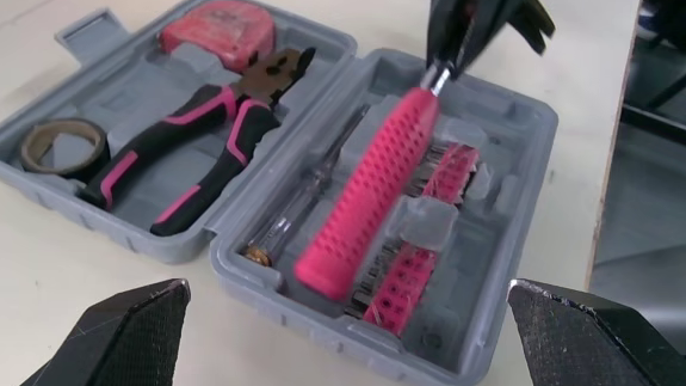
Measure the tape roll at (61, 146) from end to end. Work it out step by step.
True size ≈ 4.3 cm
Edge pixels: (23, 139), (109, 155)
Size in pixels = √((109 - 23)² + (155 - 139)²) = 87 px
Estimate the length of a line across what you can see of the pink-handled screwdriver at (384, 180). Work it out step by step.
True size ≈ 2.3 cm
Edge pixels: (358, 166), (401, 190)
Size in pixels = √((401 - 358)² + (190 - 166)²) = 49 px
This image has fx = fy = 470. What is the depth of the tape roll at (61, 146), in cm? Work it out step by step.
Distance from the camera = focal length × true size / size in pixels = 470 × 4.3 / 87 = 23.2 cm
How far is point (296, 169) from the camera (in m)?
0.234
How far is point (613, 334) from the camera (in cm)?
7.0
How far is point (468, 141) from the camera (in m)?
0.258
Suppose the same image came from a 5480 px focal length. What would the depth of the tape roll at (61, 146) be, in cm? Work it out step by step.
Distance from the camera = focal length × true size / size in pixels = 5480 × 4.3 / 87 = 270.9 cm
